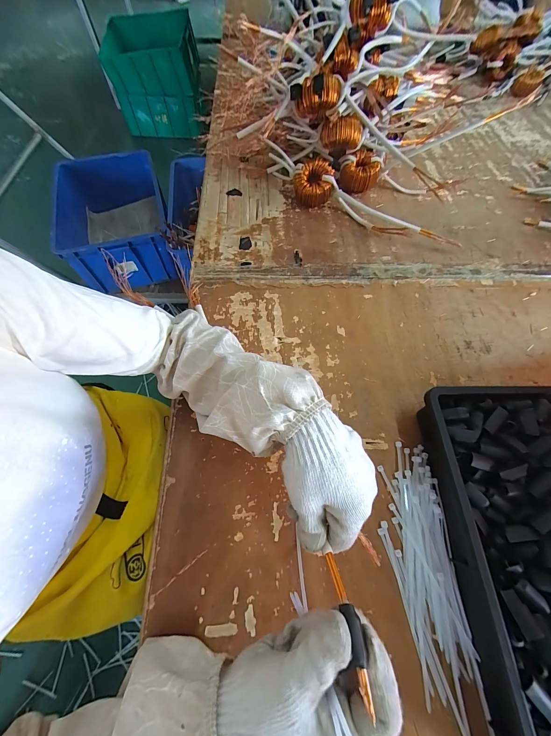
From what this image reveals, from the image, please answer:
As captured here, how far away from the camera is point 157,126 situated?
2.03 metres

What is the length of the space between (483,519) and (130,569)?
437 mm

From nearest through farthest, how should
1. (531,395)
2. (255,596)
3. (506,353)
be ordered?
(255,596), (531,395), (506,353)

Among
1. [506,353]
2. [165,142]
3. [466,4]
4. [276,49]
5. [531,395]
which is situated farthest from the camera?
[165,142]

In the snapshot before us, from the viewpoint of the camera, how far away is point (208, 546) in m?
0.30

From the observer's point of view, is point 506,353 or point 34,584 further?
point 506,353

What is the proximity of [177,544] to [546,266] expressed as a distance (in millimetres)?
769

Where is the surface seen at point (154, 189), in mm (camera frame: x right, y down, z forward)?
(-662, -973, 1440)

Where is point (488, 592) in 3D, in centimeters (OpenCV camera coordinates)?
(20.3, 21.4, 25.1)

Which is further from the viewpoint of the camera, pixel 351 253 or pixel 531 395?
pixel 351 253

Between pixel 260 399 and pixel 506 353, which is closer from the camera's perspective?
pixel 260 399

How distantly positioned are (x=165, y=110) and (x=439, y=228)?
7.799 feet

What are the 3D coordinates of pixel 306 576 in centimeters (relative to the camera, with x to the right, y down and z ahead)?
(3.5, 23.3, 29.5)

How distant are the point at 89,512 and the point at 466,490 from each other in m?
0.45

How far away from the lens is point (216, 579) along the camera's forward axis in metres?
0.29

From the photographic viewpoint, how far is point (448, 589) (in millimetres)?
284

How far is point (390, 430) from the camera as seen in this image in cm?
36.3

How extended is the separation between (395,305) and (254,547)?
41.9 centimetres

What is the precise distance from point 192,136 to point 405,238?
7.295 feet

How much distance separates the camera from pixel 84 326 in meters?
0.22

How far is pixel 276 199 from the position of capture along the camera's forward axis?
1.842ft

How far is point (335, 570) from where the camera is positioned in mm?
221

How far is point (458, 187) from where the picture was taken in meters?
0.59
